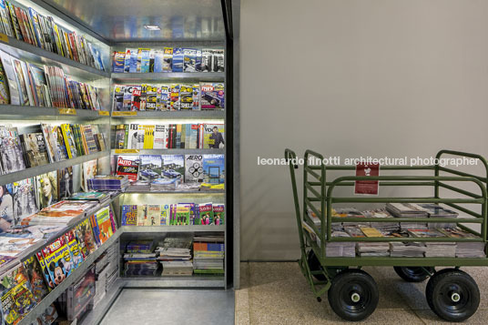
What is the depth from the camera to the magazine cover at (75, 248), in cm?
264.6
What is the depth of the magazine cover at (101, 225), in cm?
318.2
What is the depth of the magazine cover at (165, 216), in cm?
359.8
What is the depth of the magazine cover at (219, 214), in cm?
356.2
